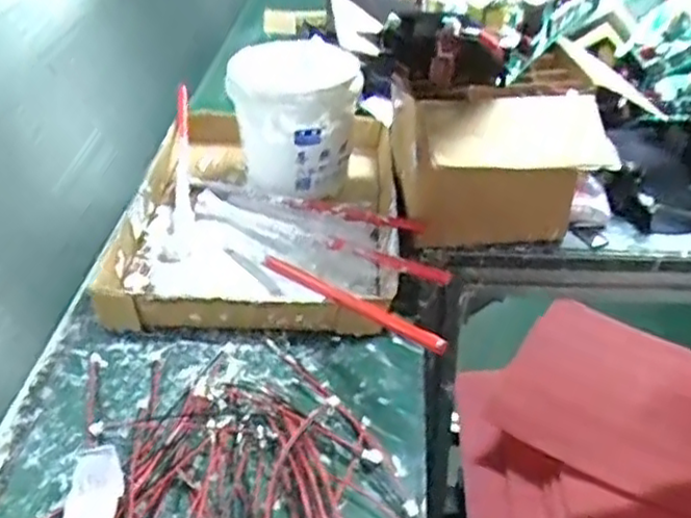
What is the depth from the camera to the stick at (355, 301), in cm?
52.3
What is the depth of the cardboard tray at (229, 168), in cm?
67.2
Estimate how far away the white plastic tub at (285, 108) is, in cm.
68.8
